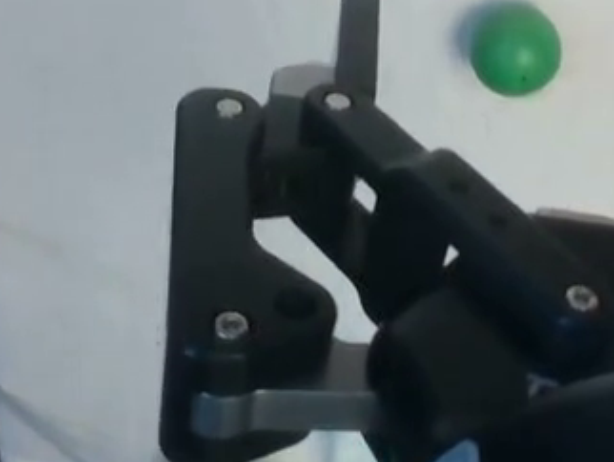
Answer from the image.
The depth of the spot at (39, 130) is 0.645 m.
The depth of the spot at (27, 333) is 0.774 m.
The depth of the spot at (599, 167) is 0.619 m.
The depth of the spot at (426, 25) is 0.565 m.
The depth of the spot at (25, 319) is 0.764 m.
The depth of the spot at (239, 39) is 0.584 m.
